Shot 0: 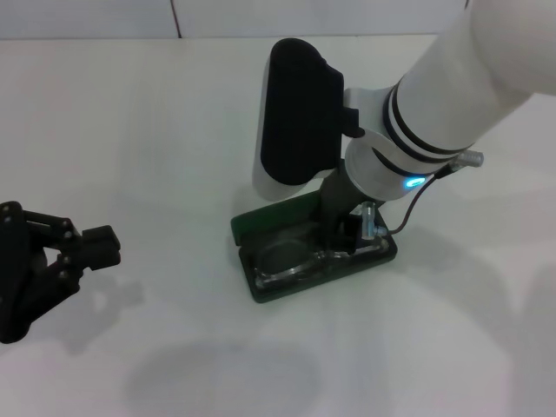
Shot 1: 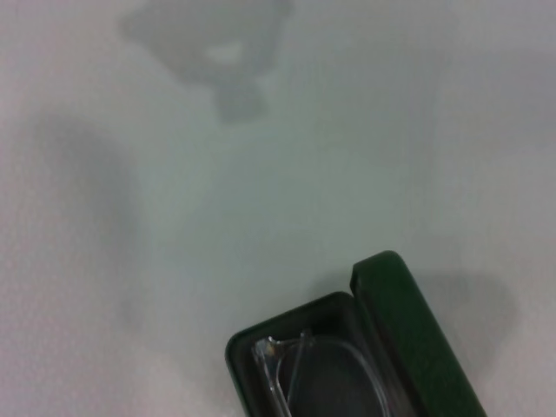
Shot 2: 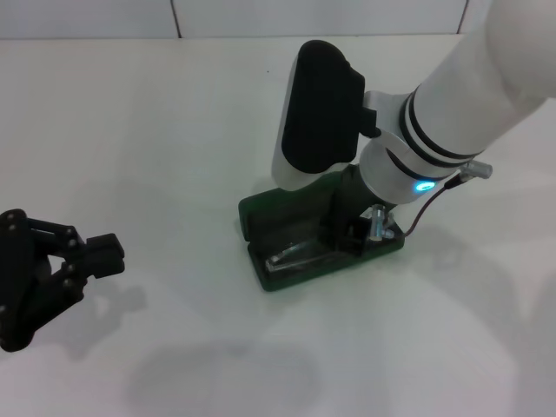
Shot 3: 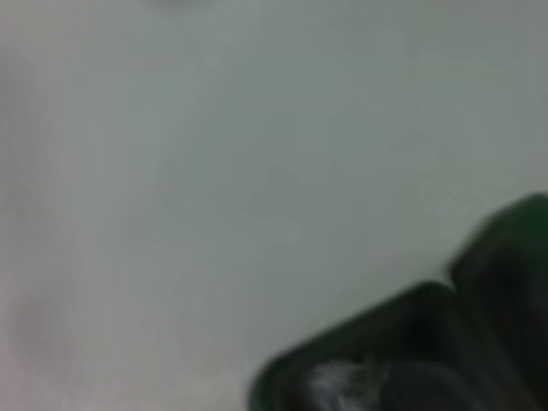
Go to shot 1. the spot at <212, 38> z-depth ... 306 mm.
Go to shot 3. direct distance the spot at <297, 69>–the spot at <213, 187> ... 49 mm.
